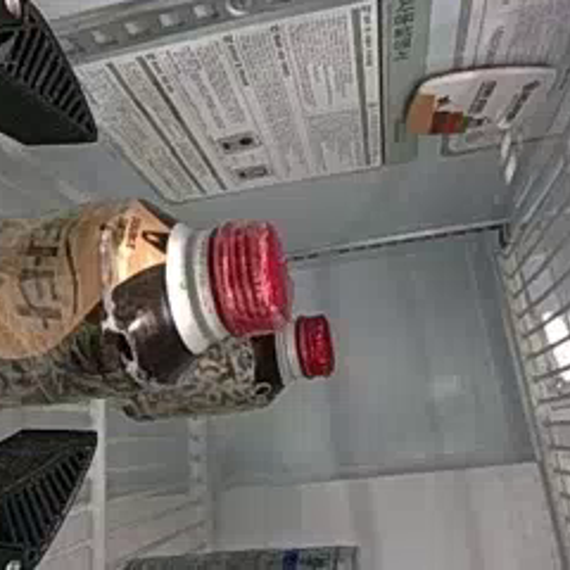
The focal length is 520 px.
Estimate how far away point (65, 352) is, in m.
0.149
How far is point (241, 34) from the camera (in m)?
0.210
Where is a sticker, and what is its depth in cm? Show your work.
Pixel: (238, 110)
Opposite edges: (112, 140), (378, 81)
Span in pixels = sqrt((378 - 112)^2 + (140 - 81)^2) = 272 px
Real span: about 14.0 cm
Depth = focal length * real span / span in pixels = 520 * 14.0 / 272 = 26.8 cm
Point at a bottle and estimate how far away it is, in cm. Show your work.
Pixel: (58, 309)
Opposite edges: (63, 214), (93, 397)
Span in pixels = sqrt((93 - 63)^2 + (397 - 214)^2) = 185 px
Real span: about 5.7 cm
Depth = focal length * real span / span in pixels = 520 * 5.7 / 185 = 16.0 cm
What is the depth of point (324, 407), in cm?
44.8
